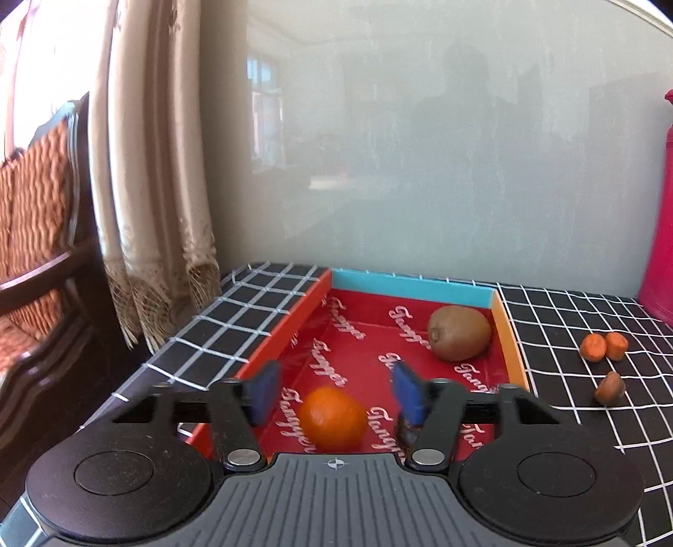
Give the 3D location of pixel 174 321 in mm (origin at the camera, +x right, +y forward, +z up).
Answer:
(-288, 505, -54)

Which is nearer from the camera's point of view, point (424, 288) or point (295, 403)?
point (295, 403)

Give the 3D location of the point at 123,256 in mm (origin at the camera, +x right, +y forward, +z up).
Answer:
(-351, 431, 56)

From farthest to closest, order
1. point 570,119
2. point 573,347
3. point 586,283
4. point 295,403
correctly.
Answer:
point 586,283 → point 570,119 → point 573,347 → point 295,403

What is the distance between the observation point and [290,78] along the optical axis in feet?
1.36

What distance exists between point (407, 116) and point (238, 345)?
1.253 feet

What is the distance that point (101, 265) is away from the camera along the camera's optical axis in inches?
18.86

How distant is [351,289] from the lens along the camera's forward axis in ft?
1.05

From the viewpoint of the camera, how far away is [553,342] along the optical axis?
28.6 cm

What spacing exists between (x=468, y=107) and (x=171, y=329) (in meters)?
0.60

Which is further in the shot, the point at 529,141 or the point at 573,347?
the point at 529,141

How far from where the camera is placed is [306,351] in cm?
27.4

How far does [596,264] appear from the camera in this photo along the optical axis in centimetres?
39.4

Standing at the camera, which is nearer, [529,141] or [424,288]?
[424,288]

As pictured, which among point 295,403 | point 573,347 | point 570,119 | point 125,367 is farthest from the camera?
point 125,367

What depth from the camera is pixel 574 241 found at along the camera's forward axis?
1.297 ft

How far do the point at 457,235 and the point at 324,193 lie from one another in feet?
0.72

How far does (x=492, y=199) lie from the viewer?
416 mm

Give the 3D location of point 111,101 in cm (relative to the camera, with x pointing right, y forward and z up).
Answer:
(-34.1, 31.9, 28.8)

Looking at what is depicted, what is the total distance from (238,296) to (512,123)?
1.503 ft

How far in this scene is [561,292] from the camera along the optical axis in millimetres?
391

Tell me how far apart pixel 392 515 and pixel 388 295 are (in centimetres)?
27.1

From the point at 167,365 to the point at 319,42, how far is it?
1.610 ft
